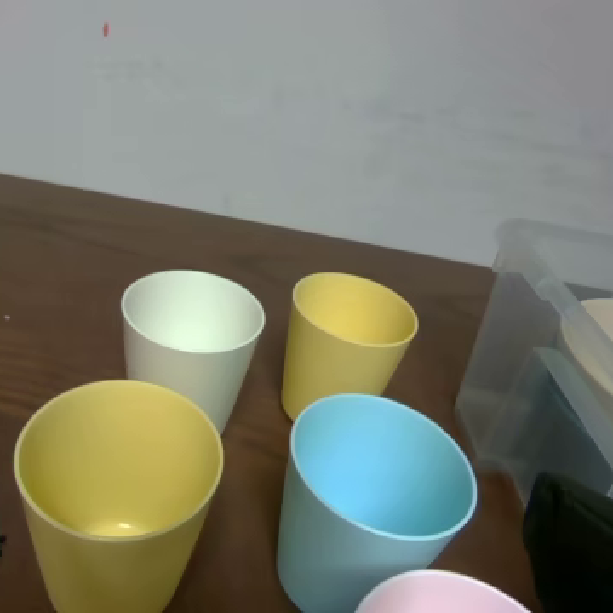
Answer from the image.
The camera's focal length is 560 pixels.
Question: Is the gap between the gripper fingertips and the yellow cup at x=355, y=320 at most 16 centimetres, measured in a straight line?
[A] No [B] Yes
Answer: A

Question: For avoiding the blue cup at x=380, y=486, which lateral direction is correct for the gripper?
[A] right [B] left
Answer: B

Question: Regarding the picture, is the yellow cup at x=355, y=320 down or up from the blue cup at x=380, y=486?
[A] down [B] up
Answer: B

